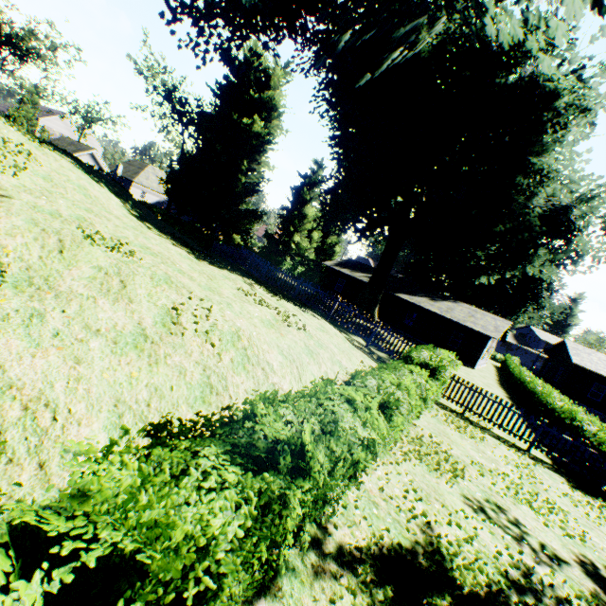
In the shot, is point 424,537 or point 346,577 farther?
point 424,537

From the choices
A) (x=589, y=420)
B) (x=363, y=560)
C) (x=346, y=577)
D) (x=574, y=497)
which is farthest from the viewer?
(x=589, y=420)

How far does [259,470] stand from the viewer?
246cm

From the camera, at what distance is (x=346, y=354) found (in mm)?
11398

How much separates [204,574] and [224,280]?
8618 millimetres

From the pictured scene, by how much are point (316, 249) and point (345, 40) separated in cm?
4542

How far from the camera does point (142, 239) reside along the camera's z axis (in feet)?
30.0

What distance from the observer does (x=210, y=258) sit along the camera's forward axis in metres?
13.4

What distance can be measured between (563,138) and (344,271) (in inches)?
941

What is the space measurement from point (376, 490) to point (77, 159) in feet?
57.2

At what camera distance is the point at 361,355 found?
13.4 m

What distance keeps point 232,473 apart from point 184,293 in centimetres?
546

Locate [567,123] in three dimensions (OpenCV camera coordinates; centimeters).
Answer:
(1363, -924, 1560)

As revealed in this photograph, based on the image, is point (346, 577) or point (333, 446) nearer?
point (333, 446)

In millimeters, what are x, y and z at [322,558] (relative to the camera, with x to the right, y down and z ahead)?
(253, 3324, 3947)

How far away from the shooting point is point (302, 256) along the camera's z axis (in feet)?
143

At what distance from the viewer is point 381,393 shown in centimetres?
548

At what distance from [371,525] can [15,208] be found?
8685 mm

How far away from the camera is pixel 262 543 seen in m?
2.96

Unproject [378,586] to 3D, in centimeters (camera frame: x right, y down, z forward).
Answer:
(97, 365, 389)

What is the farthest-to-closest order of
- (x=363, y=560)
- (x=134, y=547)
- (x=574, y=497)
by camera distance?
(x=574, y=497) → (x=363, y=560) → (x=134, y=547)

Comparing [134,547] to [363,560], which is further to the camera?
[363,560]

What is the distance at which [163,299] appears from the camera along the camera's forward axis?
20.7 ft
